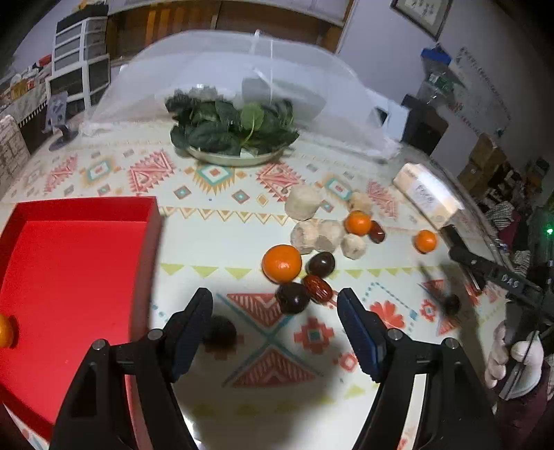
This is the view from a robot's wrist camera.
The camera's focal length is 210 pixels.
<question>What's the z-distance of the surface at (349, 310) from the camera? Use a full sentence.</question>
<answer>The surface at (349, 310) appears at a camera distance of 9.2 cm.</answer>
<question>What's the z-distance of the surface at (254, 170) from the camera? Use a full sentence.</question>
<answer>The surface at (254, 170) appears at a camera distance of 29.2 cm.</answer>
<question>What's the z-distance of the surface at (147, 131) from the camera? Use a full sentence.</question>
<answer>The surface at (147, 131) appears at a camera distance of 30.8 cm.</answer>
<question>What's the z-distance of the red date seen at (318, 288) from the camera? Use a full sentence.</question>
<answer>The red date seen at (318, 288) appears at a camera distance of 18.0 cm.</answer>
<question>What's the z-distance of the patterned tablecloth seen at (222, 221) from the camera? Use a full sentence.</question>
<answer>The patterned tablecloth seen at (222, 221) appears at a camera distance of 22.1 cm.</answer>
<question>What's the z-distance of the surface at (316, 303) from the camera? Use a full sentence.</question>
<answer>The surface at (316, 303) appears at a camera distance of 18.7 cm.</answer>
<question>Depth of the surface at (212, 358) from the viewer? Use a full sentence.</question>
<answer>The estimated depth of the surface at (212, 358) from the camera is 13.7 cm.</answer>
